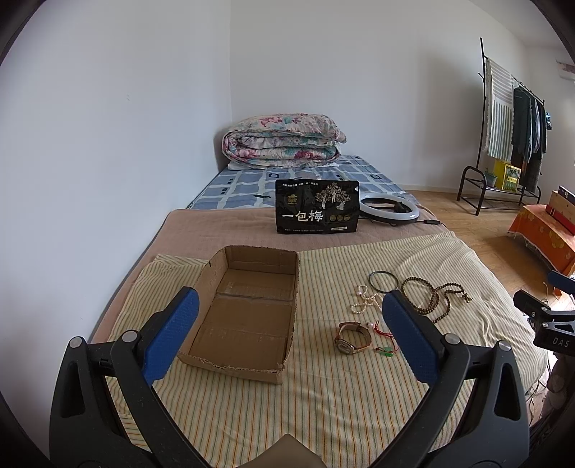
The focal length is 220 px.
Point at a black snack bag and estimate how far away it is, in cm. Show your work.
Position in the image: (317, 207)
Edges: (275, 206), (359, 206)
Size in the image = 359 − 275 = 84 px
Actual size ≈ 23.9 cm
Depth = focal length × actual size / size in the image = 220 × 23.9 / 84 = 62.6 cm
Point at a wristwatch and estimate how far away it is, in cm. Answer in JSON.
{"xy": [352, 338], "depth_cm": 33.0}
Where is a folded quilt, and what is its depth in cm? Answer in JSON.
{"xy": [284, 142], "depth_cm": 125.8}
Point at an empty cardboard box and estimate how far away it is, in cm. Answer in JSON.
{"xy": [248, 310], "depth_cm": 38.5}
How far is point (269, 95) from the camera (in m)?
1.51
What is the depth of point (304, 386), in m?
0.26
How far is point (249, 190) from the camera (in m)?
0.98
